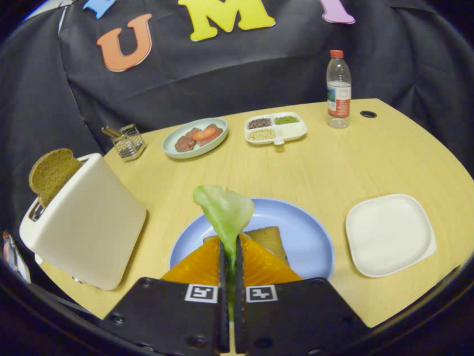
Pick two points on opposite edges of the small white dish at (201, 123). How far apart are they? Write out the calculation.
Real size ≈ 20.6 cm
Edges: (163, 150), (227, 126)
Size in the image = √((227 - 163)² + (150 - 126)²) = 68 px
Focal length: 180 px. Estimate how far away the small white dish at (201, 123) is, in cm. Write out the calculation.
Depth = focal length × real size / size in the image = 180 × 20.6 / 68 = 54.5 cm
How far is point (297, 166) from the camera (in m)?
0.349
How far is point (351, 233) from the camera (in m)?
0.189
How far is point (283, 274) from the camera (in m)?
0.078
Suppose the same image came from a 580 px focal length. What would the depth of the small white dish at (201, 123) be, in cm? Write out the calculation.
Depth = focal length × real size / size in the image = 580 × 20.6 / 68 = 175.7 cm
